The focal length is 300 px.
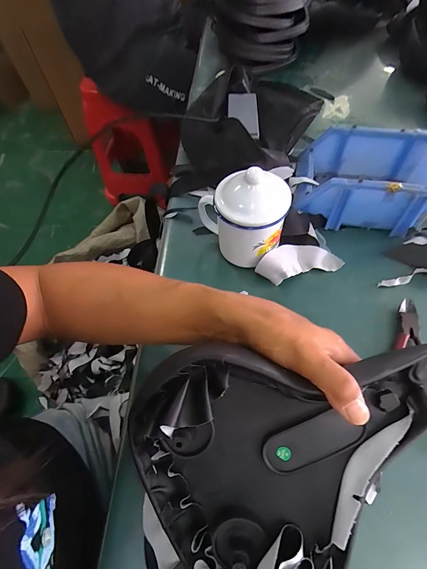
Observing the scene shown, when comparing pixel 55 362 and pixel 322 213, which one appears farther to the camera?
pixel 55 362

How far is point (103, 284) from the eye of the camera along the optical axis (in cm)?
26.4

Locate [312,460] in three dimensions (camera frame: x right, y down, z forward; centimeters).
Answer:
(7.0, 12.4, 19.4)

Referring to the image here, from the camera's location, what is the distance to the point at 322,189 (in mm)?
378

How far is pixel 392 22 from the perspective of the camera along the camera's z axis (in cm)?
76.1

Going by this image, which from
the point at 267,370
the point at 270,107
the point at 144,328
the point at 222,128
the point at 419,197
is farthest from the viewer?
the point at 270,107

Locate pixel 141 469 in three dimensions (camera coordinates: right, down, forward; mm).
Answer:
(-54, 140, 211)

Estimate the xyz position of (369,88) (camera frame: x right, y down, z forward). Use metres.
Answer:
(0.372, -0.461, 0.750)

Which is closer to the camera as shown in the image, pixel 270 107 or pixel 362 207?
pixel 362 207

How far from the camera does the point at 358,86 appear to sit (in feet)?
2.40

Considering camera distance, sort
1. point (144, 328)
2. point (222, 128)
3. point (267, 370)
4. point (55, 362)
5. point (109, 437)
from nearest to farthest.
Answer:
point (267, 370)
point (144, 328)
point (109, 437)
point (222, 128)
point (55, 362)

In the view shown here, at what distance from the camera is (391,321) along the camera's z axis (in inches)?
13.33

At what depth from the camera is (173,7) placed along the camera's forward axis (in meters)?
1.23

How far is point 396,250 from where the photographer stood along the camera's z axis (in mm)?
395

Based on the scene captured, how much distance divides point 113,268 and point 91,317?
0.162 ft

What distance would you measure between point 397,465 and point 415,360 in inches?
5.67

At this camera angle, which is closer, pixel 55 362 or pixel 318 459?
pixel 318 459

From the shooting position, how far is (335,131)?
0.43 meters

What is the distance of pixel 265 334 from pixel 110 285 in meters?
0.14

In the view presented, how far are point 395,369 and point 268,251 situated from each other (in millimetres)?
208

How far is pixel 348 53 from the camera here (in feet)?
2.46

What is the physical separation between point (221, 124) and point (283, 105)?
0.18 m

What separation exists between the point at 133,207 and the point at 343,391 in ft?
2.81
